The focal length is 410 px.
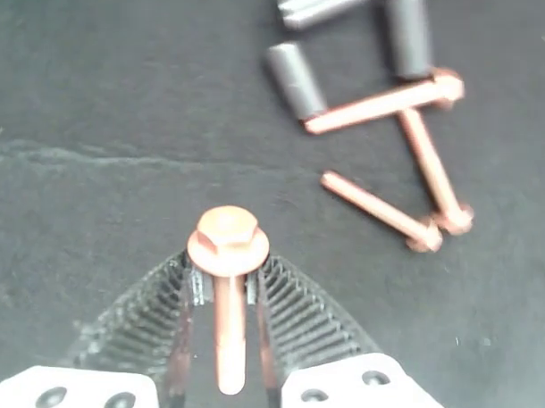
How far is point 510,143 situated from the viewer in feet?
0.667

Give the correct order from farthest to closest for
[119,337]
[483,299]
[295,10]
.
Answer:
[483,299]
[295,10]
[119,337]

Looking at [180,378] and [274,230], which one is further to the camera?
[274,230]

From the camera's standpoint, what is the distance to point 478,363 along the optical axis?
0.261 meters

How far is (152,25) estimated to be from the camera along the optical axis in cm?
17.0

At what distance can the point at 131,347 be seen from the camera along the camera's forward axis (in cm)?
8.5

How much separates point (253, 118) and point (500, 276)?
167mm

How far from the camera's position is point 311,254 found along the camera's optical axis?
22.0cm

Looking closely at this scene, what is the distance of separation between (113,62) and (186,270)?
0.363 feet

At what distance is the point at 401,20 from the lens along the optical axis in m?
0.176

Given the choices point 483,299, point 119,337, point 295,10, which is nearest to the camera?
point 119,337

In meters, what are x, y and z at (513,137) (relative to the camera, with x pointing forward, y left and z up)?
(0.202, -0.117, 0.033)

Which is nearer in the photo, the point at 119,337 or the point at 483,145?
the point at 119,337

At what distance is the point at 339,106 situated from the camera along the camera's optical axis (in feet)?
0.620

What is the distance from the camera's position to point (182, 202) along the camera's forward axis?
203 mm

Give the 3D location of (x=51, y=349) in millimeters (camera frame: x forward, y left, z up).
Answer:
(229, 125, -83)

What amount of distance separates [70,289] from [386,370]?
0.622 ft

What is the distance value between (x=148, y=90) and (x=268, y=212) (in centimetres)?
8.2

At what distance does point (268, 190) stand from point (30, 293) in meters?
0.140

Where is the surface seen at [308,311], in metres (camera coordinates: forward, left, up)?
(0.100, -0.009, -0.026)

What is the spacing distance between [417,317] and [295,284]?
0.161 meters

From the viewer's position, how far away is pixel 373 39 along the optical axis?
179 mm

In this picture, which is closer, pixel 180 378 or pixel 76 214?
pixel 180 378
